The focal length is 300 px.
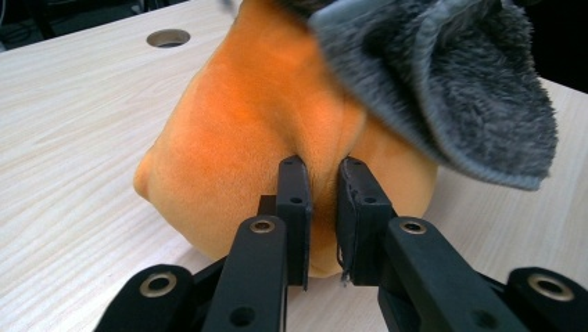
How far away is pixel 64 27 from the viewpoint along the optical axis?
3.704 feet

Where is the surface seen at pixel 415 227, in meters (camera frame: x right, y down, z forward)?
(0.029, 0.015, 0.072)

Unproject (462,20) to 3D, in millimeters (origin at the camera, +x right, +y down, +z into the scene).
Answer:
(64, -55, 112)

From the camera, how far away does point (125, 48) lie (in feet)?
1.09

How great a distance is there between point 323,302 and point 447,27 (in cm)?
14.1

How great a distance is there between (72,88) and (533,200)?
0.40m

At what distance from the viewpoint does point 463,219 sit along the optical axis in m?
0.20

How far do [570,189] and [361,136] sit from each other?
22.8 cm

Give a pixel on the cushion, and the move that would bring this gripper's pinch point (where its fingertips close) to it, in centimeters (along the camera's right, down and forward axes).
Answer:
[243,139], offset (-2.7, -1.6, -1.0)

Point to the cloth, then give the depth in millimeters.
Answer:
[450,76], 122 millimeters

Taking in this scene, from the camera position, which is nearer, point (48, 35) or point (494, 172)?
point (494, 172)

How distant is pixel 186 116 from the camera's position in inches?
4.29

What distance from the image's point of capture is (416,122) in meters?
0.12

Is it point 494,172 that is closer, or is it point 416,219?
point 416,219

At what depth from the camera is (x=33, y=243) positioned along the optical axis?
6.85 inches

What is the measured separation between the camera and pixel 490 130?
0.413 feet

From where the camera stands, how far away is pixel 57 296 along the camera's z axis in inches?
6.10

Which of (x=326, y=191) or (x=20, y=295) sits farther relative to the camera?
(x=20, y=295)

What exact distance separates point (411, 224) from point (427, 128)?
6.5 cm
